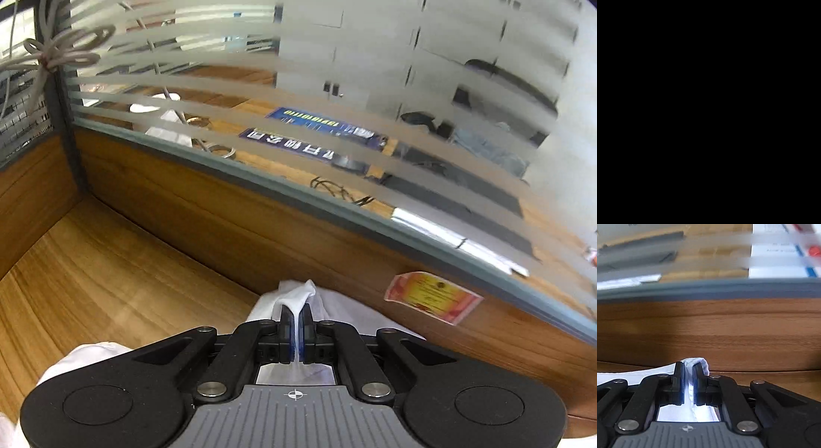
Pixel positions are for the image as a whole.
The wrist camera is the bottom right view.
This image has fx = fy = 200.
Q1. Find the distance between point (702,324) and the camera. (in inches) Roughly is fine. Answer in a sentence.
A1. The distance between the lens and point (702,324) is 8 inches.

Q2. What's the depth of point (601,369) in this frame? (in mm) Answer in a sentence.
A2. The camera is separated from point (601,369) by 325 millimetres.

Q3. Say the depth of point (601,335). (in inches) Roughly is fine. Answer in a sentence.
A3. In this image, the depth of point (601,335) is roughly 10 inches.

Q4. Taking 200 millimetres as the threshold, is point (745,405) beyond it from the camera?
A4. No.

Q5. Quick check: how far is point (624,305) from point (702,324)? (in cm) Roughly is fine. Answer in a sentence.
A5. Point (624,305) and point (702,324) are 8 centimetres apart.

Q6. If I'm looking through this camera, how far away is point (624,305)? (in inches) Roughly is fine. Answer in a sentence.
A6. From the lens, point (624,305) is about 8 inches away.

